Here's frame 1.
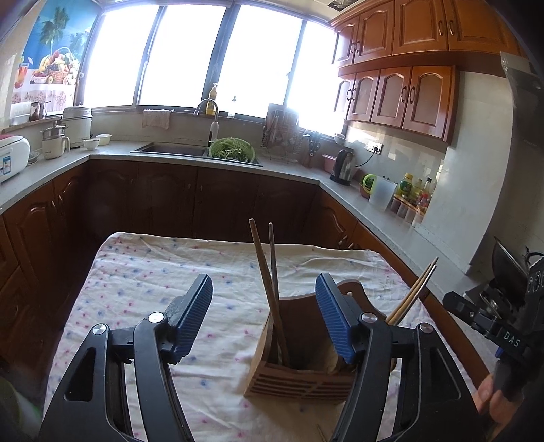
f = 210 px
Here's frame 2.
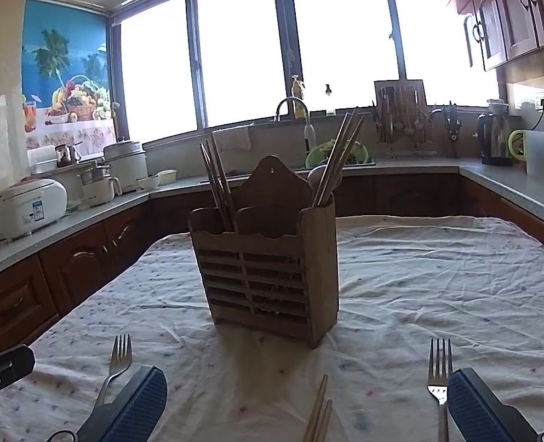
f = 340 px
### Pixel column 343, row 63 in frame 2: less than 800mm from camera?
No

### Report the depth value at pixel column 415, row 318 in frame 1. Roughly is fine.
377mm, roughly.

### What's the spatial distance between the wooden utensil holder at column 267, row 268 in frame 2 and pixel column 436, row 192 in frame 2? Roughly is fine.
Best guess: 1148mm.

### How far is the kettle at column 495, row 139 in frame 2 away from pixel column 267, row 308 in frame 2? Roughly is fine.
It's about 1321mm.

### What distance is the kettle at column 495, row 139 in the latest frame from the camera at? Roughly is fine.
Looks like 1163mm.

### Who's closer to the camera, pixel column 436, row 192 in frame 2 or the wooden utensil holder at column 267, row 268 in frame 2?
The wooden utensil holder at column 267, row 268 in frame 2 is the nearer one.

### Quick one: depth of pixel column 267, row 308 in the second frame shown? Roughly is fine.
340mm.

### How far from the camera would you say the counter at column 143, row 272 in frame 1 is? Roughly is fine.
Depth: 363mm.

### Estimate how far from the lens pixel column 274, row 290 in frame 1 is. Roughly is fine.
It's 188mm away.

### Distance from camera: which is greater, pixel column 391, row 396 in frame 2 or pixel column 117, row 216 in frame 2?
That's pixel column 117, row 216 in frame 2.

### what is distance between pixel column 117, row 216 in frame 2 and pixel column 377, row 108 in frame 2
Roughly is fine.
Roughly 1335mm in a straight line.

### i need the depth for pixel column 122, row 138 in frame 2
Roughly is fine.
Estimated at 2373mm.

